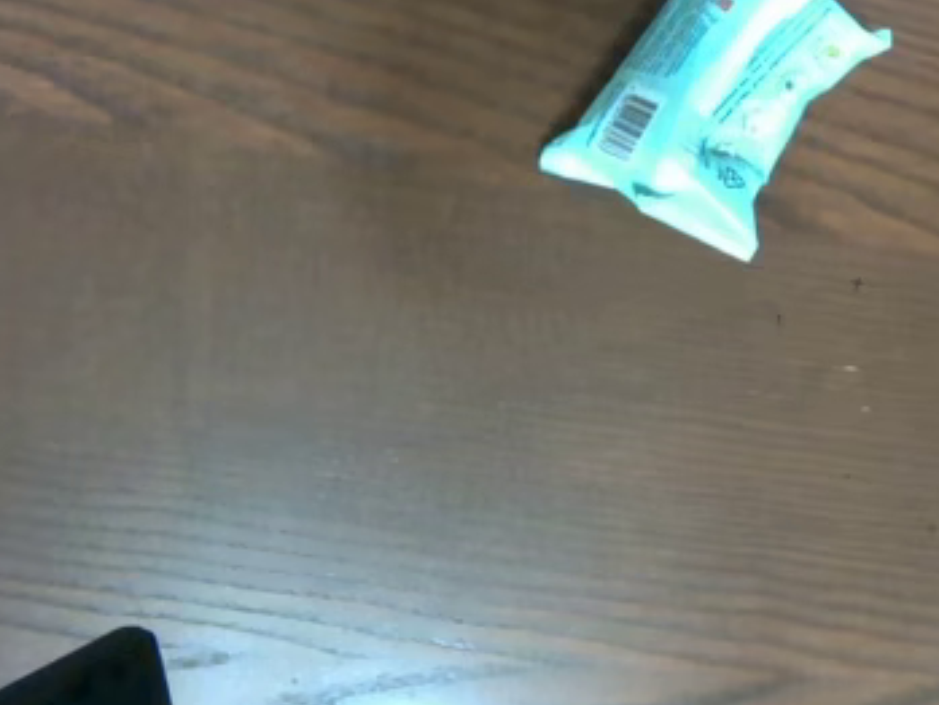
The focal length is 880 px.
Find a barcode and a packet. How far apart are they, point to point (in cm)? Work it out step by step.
Barcode: pixel (639, 108), depth ≈ 30.8 cm
Packet: pixel (752, 41), depth ≈ 31.8 cm
Gap in the image plane ≈ 5.0 cm
Depth gap = 31.8 - 30.8 = 1.0 cm
Total distance = √(gap in the image plane² + depth gap²) = √(5.0² + 1.0²) = 5.1 cm
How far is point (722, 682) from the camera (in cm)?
34.9
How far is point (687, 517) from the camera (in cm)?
34.7
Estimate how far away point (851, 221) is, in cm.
36.3
